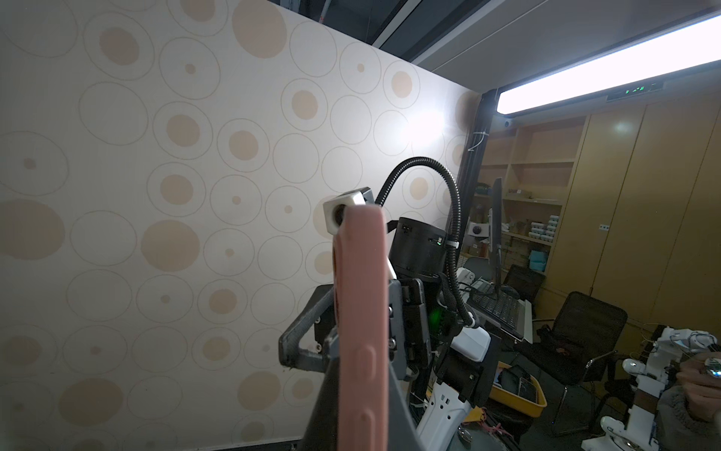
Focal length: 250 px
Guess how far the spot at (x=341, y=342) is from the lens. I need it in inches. About 2.5 inches.
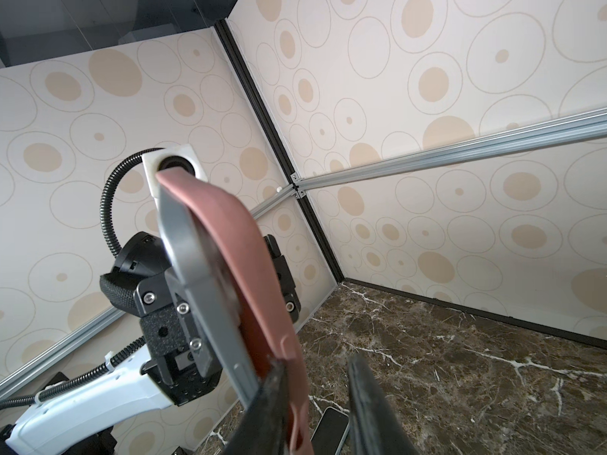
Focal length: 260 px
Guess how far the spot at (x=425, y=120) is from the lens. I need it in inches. About 20.7 inches.
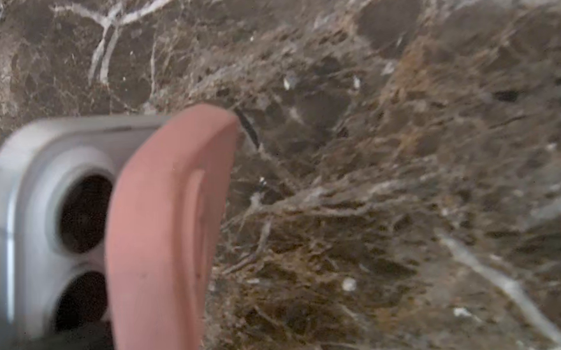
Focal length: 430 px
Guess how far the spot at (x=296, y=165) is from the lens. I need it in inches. About 5.7 inches.
